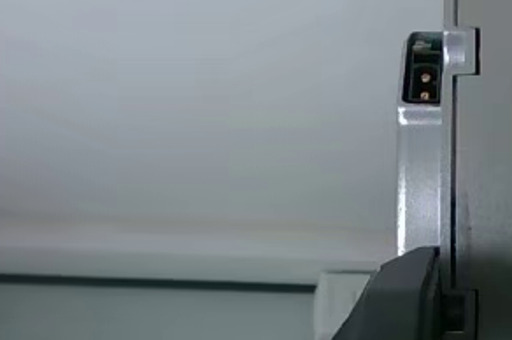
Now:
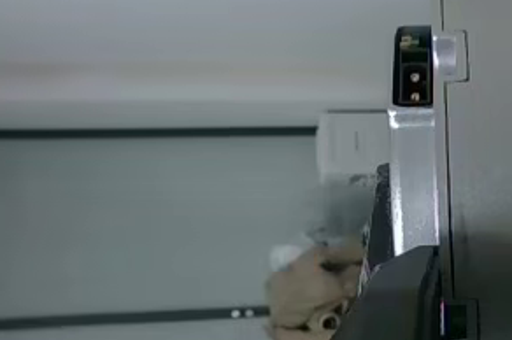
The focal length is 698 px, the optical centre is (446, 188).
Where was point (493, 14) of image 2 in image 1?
moved
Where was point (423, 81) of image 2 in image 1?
on the gripper
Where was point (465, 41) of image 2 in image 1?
moved
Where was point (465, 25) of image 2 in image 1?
moved
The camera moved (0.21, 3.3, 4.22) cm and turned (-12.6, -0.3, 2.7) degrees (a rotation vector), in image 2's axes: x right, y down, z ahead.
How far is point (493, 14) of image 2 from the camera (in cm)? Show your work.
Same point in image 1: it moved, so can't triangulate
Depth by eye ≈ 9.9 cm
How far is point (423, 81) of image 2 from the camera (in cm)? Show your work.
Same point in image 1: it moves with the camera, so can't triangulate
Depth by eye ≈ 10.3 cm
